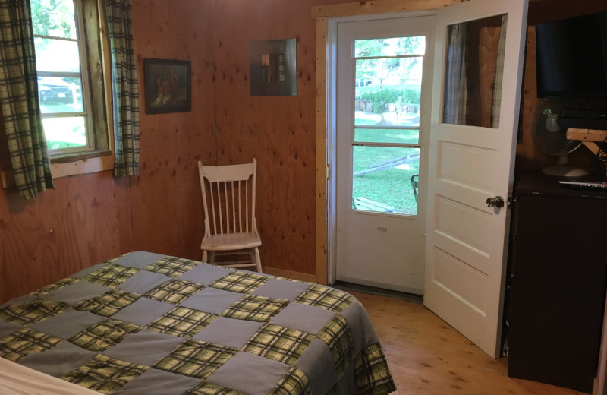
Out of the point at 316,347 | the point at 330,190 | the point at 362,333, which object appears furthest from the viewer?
the point at 330,190

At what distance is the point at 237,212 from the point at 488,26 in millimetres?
2386

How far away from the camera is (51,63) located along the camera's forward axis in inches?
105

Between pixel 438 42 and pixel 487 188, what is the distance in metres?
1.01

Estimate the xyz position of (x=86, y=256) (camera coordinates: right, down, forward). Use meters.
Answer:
(-1.34, 0.36, 2.91)

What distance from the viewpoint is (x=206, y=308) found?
6.64ft

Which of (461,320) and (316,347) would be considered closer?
(316,347)

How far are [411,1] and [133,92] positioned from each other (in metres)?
1.92

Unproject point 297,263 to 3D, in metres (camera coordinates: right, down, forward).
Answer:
(-0.05, 0.54, 3.89)

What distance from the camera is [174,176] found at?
361 centimetres

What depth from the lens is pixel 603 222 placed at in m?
2.31

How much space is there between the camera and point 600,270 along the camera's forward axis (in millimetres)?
2354

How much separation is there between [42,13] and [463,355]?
122 inches

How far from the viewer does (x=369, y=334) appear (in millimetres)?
2078

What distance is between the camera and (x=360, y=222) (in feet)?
12.2

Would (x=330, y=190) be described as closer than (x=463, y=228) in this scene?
No

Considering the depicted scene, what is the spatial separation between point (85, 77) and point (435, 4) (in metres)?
2.25

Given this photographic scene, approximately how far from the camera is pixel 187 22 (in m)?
3.59

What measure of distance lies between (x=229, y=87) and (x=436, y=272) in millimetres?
2160

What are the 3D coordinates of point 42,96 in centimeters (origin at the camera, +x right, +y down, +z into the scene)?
(-146, -56, 263)

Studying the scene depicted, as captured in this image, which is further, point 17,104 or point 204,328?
point 17,104

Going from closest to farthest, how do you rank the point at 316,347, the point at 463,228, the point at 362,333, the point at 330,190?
1. the point at 316,347
2. the point at 362,333
3. the point at 463,228
4. the point at 330,190

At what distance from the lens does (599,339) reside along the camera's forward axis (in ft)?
7.88
